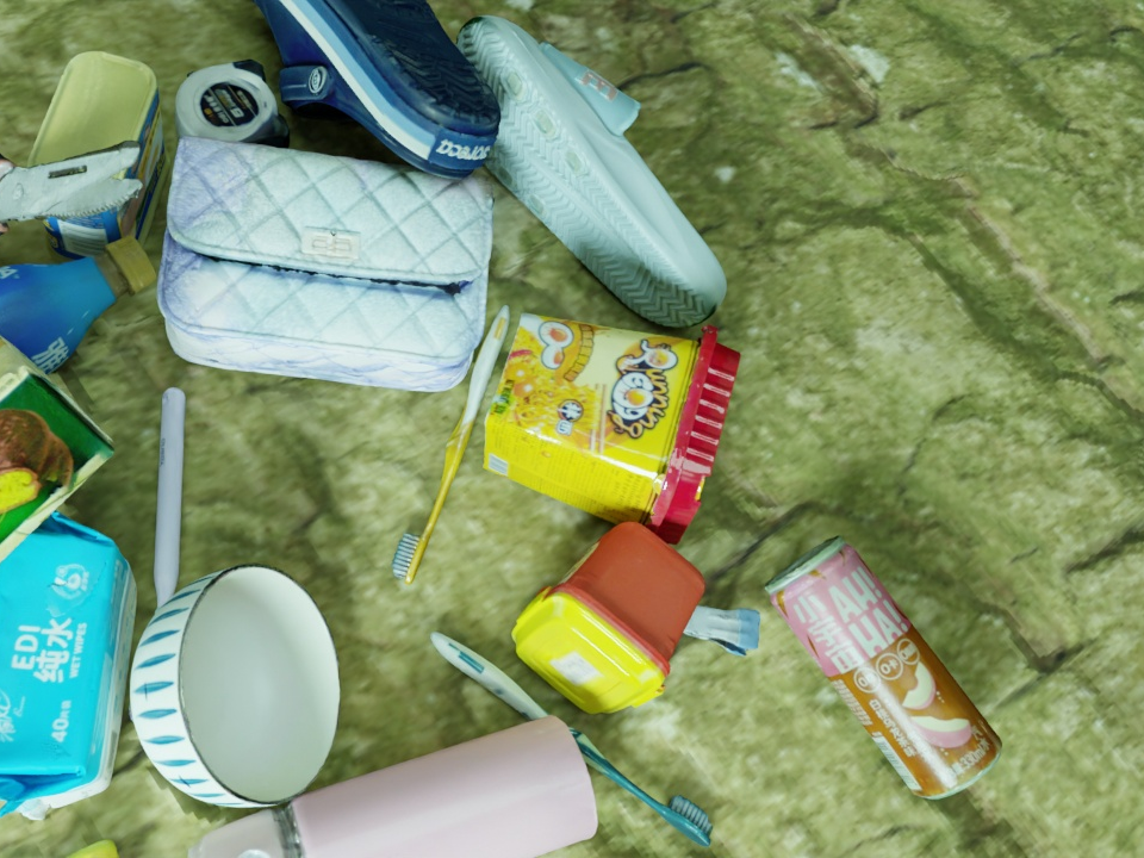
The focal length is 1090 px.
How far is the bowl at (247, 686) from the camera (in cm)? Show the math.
Endpoints: (235, 566), (234, 807)
Actual size ≈ 12.1 cm
Apparent size = √((235 - 234)² + (807 - 566)²) = 241 px
Distance from the camera = focal length × actual size / apparent size = 1090 × 12.1 / 241 = 54.7 cm
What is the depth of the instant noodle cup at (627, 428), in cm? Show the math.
Endpoints: (503, 370), (718, 444)
Actual size ≈ 13.2 cm
Apparent size = √((718 - 503)² + (444 - 370)²) = 227 px
Distance from the camera = focal length × actual size / apparent size = 1090 × 13.2 / 227 = 63.4 cm
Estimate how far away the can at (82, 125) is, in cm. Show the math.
Endpoints: (79, 53), (99, 252)
Actual size ≈ 11.7 cm
Apparent size = √((99 - 79)² + (252 - 53)²) = 200 px
Distance from the camera = focal length × actual size / apparent size = 1090 × 11.7 / 200 = 63.8 cm
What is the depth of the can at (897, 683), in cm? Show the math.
Endpoints: (800, 559), (970, 784)
Actual size ≈ 16.3 cm
Apparent size = √((970 - 800)² + (784 - 559)²) = 282 px
Distance from the camera = focal length × actual size / apparent size = 1090 × 16.3 / 282 = 63.0 cm
